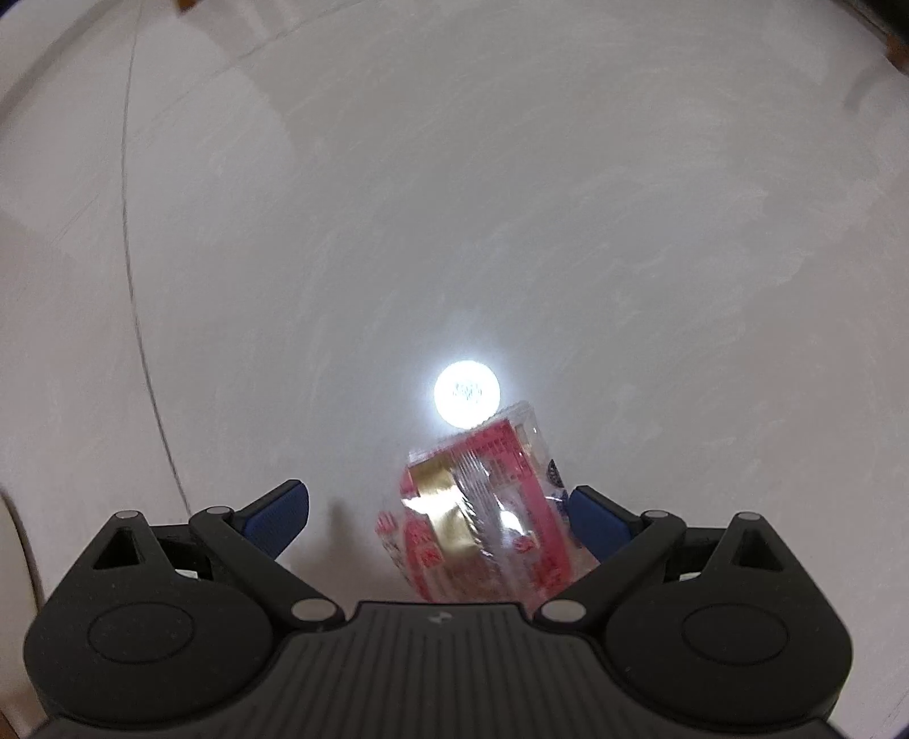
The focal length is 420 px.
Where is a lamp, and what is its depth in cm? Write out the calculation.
Pixel: (467, 394)
Edges: (439, 413), (493, 374)
Apparent size = sqrt((493 - 439)^2 + (413 - 374)^2) = 67 px
Physical size ≈ 2.5 cm
Distance = focal length * physical size / apparent size = 420 * 2.5 / 67 = 15.7 cm
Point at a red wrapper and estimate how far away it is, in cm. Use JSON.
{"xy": [483, 511], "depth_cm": 11.1}
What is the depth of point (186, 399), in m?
0.17
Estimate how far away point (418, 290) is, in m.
0.17
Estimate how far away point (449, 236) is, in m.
0.17
